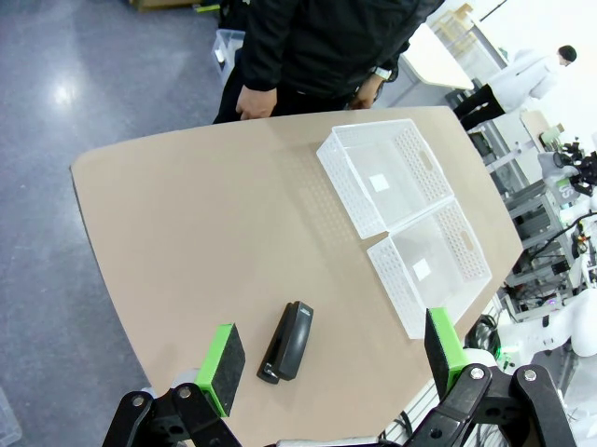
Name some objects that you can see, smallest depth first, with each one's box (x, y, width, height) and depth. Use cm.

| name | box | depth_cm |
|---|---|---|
| black stapler | [257, 301, 56, 84] | 41.5 |
| clear plastic bin | [368, 199, 124, 140] | 72.8 |
| clear plastic bin | [317, 119, 136, 119] | 73.5 |
| wristwatch | [373, 67, 20, 14] | 82.6 |
| clear plastic bin | [212, 29, 32, 56] | 171.4 |
| wooden chair | [431, 3, 46, 54] | 286.9 |

